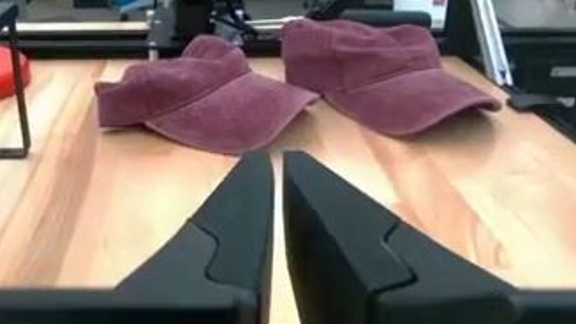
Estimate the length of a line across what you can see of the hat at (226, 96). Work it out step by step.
Real span: about 17.2 cm
Edges: (125, 73), (299, 114)
Span in pixels = sqrt((299 - 125)^2 + (114 - 73)^2) = 179 px
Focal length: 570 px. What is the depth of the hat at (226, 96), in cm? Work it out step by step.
Distance from the camera = focal length * real span / span in pixels = 570 * 17.2 / 179 = 54.8 cm
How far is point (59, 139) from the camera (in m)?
0.538
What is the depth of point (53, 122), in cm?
57.2
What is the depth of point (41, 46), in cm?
76.1
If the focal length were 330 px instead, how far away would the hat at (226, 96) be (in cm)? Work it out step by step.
Distance from the camera = focal length * real span / span in pixels = 330 * 17.2 / 179 = 31.7 cm
